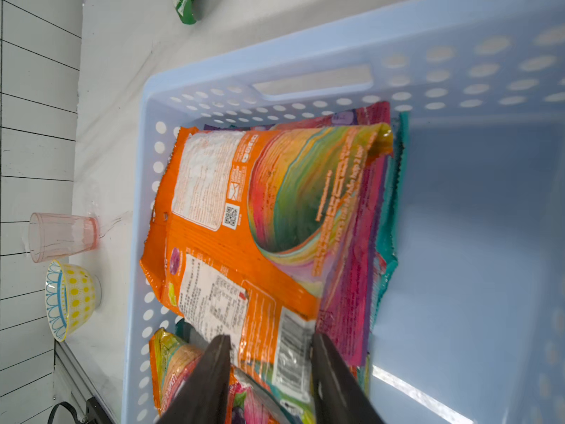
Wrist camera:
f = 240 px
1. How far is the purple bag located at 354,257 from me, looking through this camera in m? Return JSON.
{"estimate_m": 0.114}
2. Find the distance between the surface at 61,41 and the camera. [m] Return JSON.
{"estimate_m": 0.447}
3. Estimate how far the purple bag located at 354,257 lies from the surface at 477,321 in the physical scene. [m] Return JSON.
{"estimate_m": 0.088}
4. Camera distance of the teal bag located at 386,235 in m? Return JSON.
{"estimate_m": 0.141}
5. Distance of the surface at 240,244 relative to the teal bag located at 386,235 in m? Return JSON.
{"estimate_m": 0.084}
